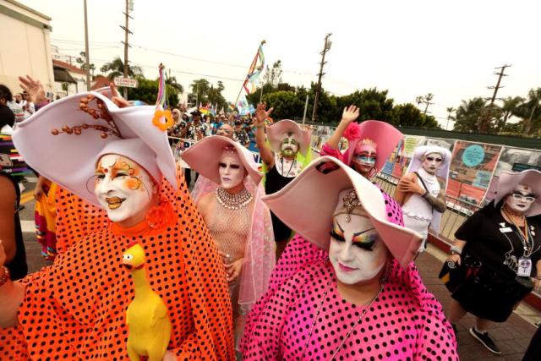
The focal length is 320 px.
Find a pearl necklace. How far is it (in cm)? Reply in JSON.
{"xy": [233, 199], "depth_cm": 164.7}
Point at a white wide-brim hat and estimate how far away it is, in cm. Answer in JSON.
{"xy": [92, 142], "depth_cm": 115.6}
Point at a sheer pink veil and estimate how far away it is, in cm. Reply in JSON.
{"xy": [254, 243], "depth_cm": 159.7}
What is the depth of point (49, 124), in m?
1.061
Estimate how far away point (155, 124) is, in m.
0.950
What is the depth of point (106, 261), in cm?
111.6
